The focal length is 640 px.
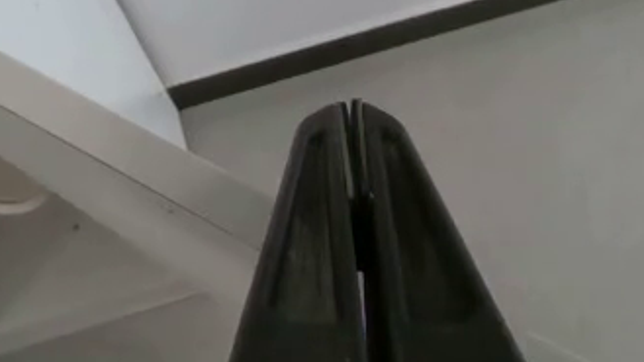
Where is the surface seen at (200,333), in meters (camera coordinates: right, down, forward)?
(-0.179, 0.224, 0.943)

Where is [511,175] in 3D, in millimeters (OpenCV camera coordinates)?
(305, -10, 1039)

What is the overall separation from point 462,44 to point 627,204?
368mm

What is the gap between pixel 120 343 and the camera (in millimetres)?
945

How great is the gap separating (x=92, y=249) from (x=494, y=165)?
2.054 feet

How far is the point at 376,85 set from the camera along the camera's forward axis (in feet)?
3.537

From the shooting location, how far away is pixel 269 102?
1086 mm

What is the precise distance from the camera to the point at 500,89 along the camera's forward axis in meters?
1.067

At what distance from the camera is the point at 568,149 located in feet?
3.419

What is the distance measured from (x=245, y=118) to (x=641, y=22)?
2.245 feet

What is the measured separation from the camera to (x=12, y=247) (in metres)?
0.850

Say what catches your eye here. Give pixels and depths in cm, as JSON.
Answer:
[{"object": "grey speckled floor", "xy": [601, 102], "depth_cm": 105.3}]

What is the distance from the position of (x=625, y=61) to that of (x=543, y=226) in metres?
0.314

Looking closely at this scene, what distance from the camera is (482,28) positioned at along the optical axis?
1.090 m

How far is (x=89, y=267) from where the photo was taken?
0.841 metres
